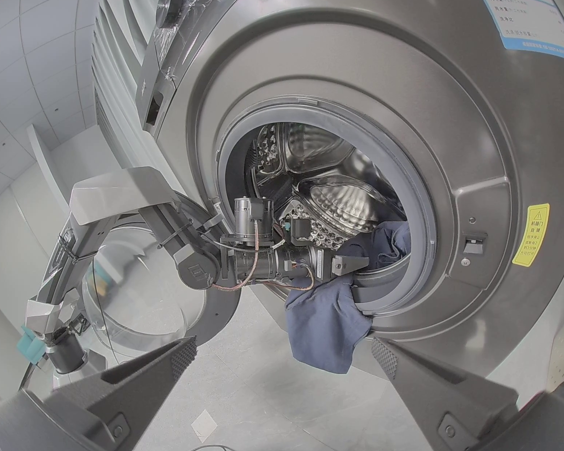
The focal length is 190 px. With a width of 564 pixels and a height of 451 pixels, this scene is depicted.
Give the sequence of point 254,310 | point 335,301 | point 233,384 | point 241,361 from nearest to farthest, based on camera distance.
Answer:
point 335,301 < point 233,384 < point 241,361 < point 254,310

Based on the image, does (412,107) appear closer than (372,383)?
Yes

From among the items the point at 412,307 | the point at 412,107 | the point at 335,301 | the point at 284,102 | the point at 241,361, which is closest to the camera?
the point at 412,107

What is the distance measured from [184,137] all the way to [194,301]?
34.4 centimetres

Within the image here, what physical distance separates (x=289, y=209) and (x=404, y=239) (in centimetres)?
35.0

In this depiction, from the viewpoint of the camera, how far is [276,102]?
15.8cm

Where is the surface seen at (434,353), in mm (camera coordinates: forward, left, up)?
(194, -232, -186)

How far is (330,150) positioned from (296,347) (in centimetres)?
46.0

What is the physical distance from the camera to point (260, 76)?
153mm

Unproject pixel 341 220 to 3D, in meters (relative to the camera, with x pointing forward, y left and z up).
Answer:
(0.546, -0.176, 0.018)

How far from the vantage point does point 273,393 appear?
0.442m

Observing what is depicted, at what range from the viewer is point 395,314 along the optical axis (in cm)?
21.6

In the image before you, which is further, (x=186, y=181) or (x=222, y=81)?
(x=186, y=181)

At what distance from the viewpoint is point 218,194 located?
322 millimetres

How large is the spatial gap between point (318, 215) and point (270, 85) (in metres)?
0.469

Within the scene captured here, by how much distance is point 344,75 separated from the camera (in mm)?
114

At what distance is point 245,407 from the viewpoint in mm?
421

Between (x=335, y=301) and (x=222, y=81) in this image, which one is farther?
(x=335, y=301)

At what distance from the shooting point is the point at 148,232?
317 mm

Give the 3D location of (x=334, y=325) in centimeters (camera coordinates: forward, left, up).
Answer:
(29.4, -9.3, -17.2)

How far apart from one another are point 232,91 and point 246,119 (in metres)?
0.038

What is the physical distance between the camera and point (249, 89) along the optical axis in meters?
0.169
